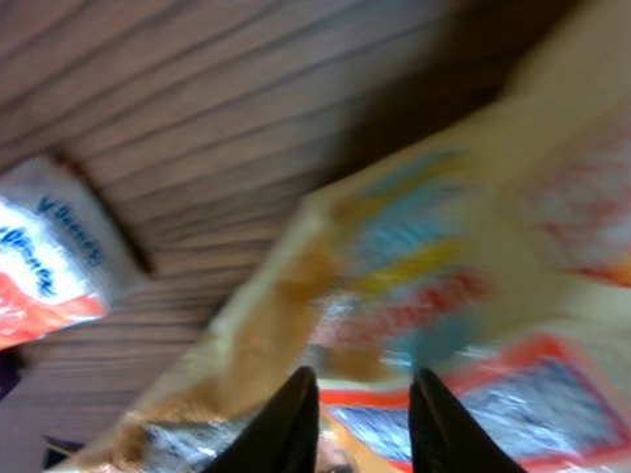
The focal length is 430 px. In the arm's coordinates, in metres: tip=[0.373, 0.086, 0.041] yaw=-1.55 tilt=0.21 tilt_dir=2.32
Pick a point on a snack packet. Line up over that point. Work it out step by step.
Snack packet: pixel (42, 270)
Where the gripper would land: (371, 341)
Offset right in the image ≈ -0.103 m
Offset up in the image ≈ 0.001 m
Image right, in the arm's axes = (cos(yaw), sin(yaw)) = (cos(-1.55), sin(-1.55)) = (0.021, -1.000)
Image up, in the arm's axes = (-sin(yaw), cos(yaw)) = (1.000, 0.021)
Move = offset right × image right + offset up × image up = -0.103 × (0.021, -1.000) + 0.001 × (1.000, 0.021) = (-0.001, 0.103) m
Goal = tip + move = (0.373, 0.086) + (-0.001, 0.103) = (0.372, 0.189) m
Distance to move = √((-0.001)² + 0.103²) = 0.103 m
Already lined up (within 0.02 m)? 0.103 ≥ 0.02, so no
